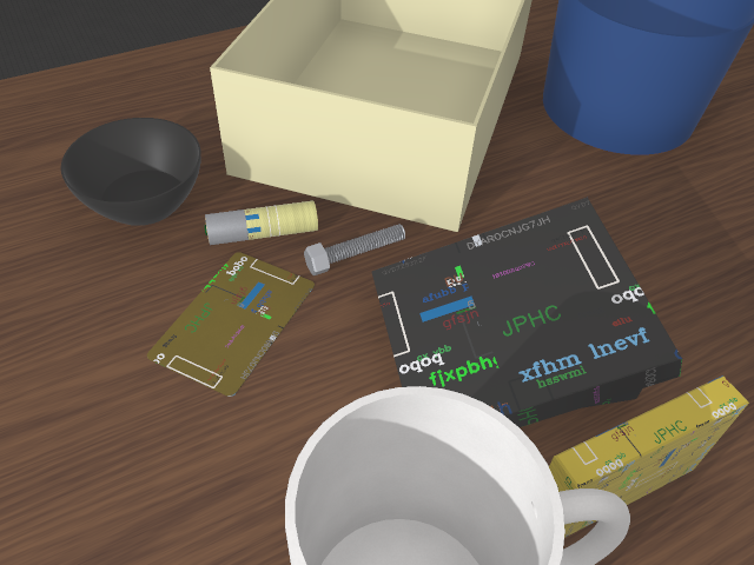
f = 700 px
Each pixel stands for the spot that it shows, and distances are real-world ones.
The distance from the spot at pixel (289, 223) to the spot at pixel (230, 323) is 2.8 inches.
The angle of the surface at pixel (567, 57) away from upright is 4°.
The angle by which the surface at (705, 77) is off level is 86°.
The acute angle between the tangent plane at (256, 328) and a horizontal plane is 0°.
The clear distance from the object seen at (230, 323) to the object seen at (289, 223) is 0.3 inches.
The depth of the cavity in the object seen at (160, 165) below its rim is 1.2 inches.
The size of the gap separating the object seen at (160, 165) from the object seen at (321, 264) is 3.1 inches.
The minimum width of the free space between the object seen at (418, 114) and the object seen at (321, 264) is 0.6 inches.
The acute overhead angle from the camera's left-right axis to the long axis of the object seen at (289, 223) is 13°.
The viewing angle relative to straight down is 41°.
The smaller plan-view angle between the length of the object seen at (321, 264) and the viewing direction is 61°.
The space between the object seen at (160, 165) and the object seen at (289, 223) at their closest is 0.7 inches.
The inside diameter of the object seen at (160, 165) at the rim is 3.1 inches.
